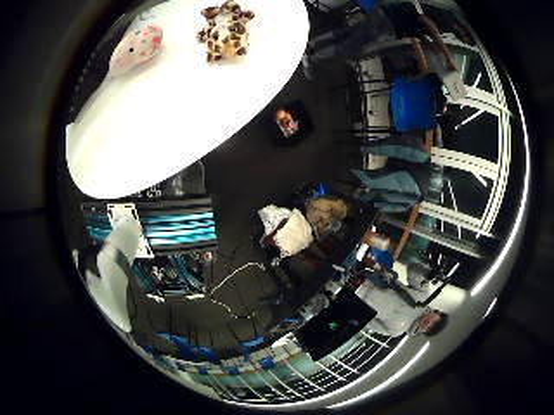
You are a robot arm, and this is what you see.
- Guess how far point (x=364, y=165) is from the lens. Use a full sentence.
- Point (x=364, y=165) is at a depth of 206.7cm.
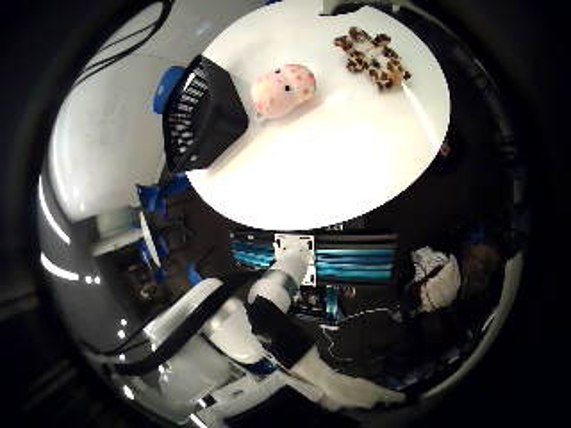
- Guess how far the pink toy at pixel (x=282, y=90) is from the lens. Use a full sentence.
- The pink toy at pixel (x=282, y=90) is at a depth of 19.5cm.
